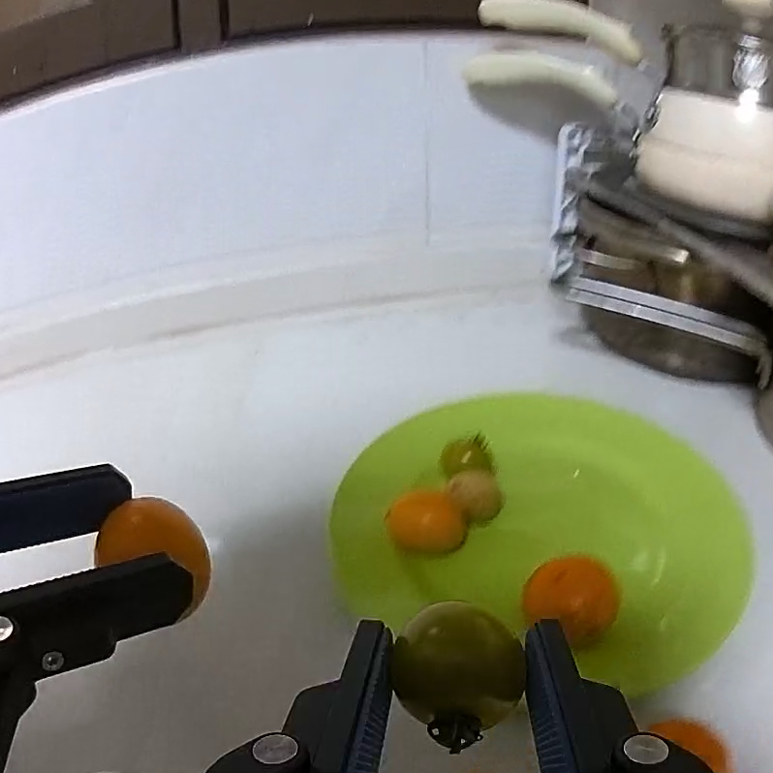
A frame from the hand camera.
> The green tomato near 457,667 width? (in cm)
I'd say 2.7 cm.
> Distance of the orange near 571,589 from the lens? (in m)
I'd say 0.242 m.
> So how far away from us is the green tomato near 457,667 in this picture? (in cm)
The green tomato near 457,667 sits about 11.0 cm away.
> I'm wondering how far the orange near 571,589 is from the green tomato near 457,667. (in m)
~0.141 m
